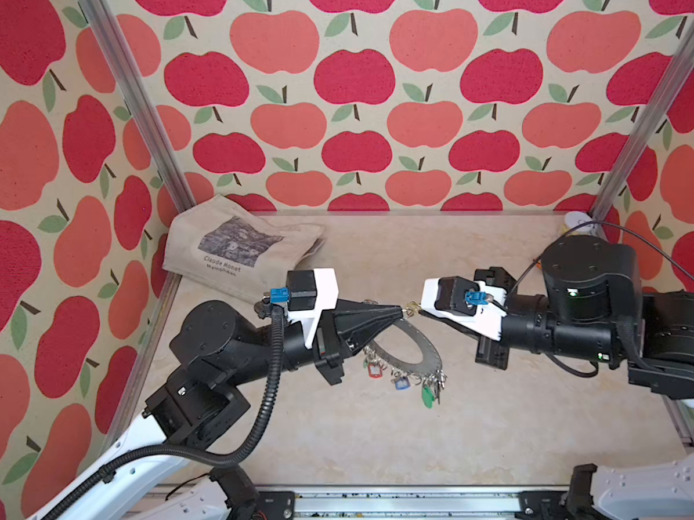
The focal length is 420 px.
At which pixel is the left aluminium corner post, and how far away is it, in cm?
(136, 93), 96.9 cm
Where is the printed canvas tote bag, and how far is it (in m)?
(209, 240), 1.065 m
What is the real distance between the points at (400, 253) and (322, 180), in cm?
30.4
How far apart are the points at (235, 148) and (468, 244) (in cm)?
68.0
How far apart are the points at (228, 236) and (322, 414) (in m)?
0.50
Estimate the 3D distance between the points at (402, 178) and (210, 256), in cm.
55.1
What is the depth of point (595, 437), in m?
0.84
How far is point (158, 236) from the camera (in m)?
1.11
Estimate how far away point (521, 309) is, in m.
0.42
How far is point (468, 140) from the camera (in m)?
1.10
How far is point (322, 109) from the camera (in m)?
1.04
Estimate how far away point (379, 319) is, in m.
0.47
